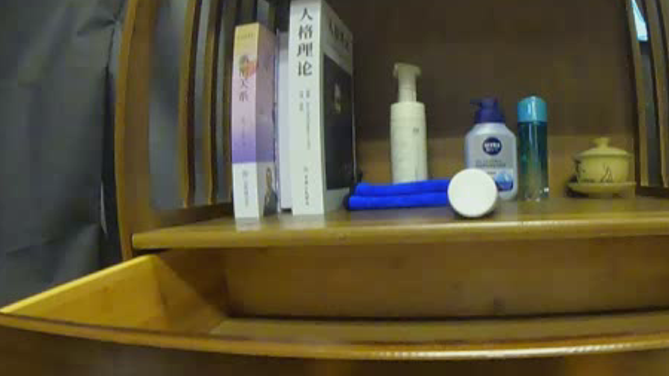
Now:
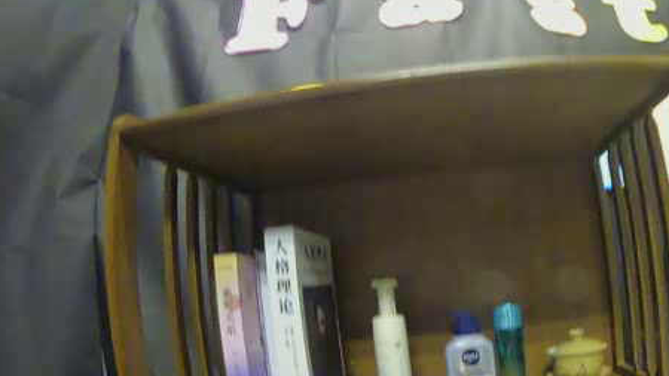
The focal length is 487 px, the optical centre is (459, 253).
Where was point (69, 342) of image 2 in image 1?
[68, 177]
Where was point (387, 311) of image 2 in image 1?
[407, 98]
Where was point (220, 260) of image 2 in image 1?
[242, 31]
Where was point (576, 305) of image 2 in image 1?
[600, 123]
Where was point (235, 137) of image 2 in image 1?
out of view
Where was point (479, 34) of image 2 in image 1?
out of view
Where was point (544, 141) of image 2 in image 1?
out of view
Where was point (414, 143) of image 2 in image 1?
out of view
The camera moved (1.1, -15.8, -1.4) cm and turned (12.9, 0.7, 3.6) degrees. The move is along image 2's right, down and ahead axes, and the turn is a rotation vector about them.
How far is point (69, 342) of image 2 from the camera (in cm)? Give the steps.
Match in image 1: (68, 177)
Lens distortion: too large to triangulate
Depth ≈ 69.3 cm
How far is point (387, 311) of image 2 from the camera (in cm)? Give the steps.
Match in image 1: (407, 98)
Lens distortion: too large to triangulate
Depth ≈ 60.6 cm
